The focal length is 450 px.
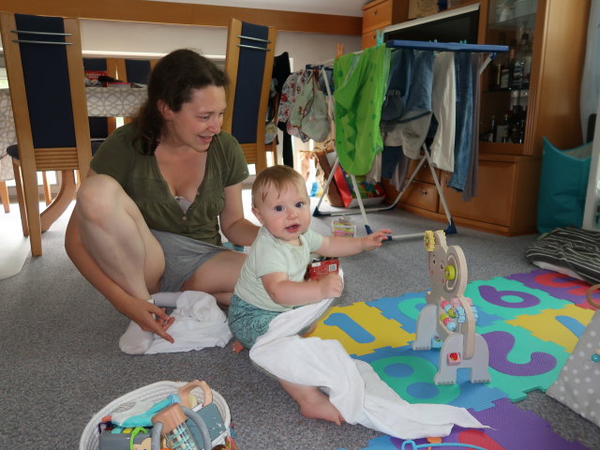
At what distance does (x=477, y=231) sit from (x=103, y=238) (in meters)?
2.01

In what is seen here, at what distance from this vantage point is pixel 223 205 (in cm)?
138

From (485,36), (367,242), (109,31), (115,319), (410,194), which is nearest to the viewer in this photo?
(367,242)

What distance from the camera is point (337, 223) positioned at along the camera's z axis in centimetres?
227

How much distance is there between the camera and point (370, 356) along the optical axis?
113cm

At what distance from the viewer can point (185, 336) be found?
119 cm

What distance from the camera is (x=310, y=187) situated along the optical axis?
3963 millimetres

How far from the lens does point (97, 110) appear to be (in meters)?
2.10

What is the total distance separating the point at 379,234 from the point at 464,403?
418 mm

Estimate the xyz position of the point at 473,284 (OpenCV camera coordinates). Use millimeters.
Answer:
(636, 218, 1628)

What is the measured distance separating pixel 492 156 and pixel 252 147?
128 centimetres

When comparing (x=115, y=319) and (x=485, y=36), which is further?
(x=485, y=36)

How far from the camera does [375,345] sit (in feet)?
3.92

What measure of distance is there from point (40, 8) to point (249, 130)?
2.27 metres

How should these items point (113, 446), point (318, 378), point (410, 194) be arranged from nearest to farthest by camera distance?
point (113, 446)
point (318, 378)
point (410, 194)

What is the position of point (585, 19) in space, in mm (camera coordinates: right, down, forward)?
(1444, -1041, 2252)

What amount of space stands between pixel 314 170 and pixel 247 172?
262cm

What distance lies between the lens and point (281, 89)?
3.05 meters

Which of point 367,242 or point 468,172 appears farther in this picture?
point 468,172

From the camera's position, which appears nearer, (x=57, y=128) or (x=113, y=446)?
(x=113, y=446)

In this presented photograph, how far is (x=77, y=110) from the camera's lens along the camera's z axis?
1999mm

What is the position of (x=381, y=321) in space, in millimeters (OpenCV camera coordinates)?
(244, 289, 1340)

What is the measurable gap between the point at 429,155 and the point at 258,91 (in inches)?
38.9
